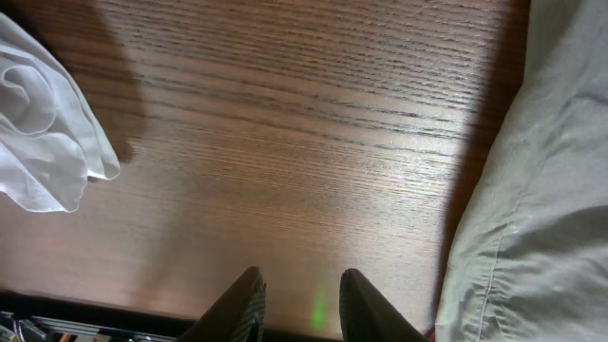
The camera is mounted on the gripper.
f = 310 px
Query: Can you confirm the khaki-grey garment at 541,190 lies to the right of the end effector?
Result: Yes
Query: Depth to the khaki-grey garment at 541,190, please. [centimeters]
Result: 15.3cm
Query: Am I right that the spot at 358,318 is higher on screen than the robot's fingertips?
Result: No
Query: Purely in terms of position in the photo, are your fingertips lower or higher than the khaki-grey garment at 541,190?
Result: Lower
